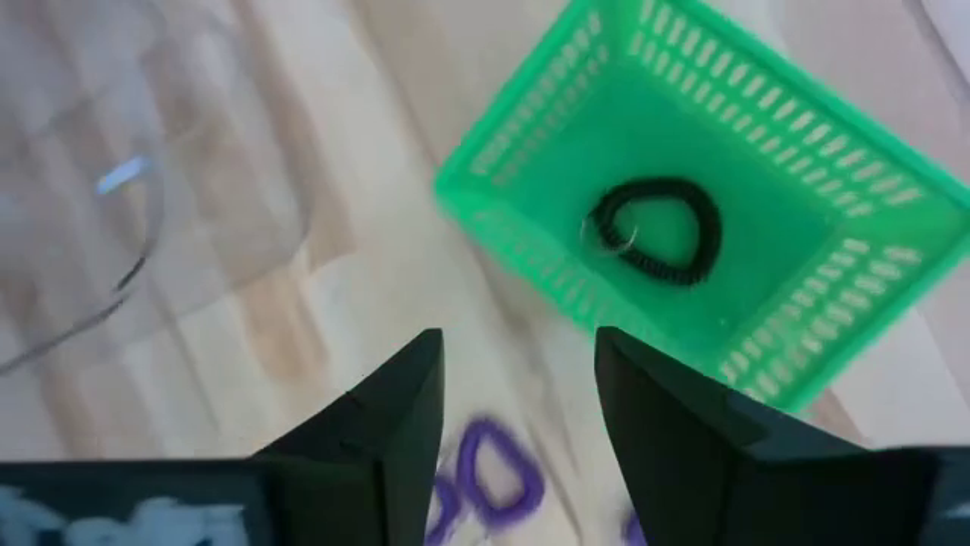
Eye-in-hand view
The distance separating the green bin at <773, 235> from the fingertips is 6.3 in.
